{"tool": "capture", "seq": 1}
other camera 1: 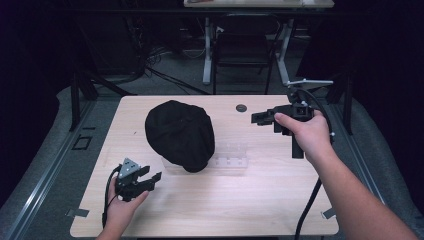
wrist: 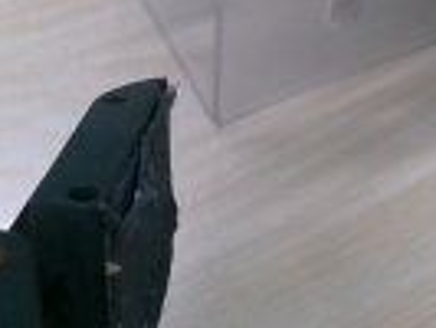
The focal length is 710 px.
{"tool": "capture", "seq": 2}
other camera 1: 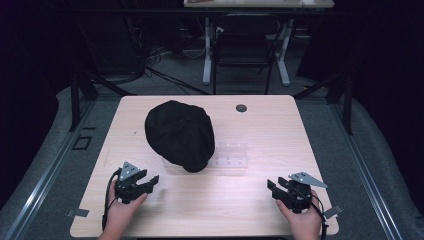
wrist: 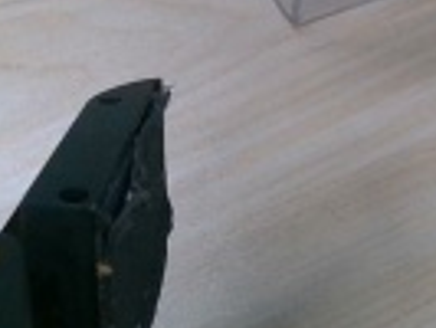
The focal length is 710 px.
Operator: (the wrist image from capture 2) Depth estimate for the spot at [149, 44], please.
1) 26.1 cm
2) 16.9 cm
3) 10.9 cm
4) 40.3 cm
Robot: 2)
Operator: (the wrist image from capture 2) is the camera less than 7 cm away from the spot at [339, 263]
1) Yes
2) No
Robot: 2)
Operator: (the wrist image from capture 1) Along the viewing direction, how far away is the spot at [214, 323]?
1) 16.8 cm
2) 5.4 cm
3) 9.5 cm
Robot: 1)
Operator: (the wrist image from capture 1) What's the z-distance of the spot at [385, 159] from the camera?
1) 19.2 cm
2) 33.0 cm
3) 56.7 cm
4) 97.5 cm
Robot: 1)
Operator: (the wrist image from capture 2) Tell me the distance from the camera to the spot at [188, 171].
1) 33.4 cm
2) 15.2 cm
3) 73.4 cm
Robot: 2)
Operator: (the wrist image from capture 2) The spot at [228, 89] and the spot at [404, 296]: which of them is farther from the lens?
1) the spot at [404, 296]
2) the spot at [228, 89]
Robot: 2)
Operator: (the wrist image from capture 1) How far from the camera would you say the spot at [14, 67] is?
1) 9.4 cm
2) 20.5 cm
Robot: 2)
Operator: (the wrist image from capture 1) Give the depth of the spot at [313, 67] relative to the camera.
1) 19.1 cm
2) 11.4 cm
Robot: 1)
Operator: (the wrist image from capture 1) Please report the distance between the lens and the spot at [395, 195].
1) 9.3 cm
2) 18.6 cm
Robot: 2)
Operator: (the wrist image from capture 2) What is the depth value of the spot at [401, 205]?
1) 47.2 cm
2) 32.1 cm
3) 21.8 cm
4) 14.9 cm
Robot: 4)
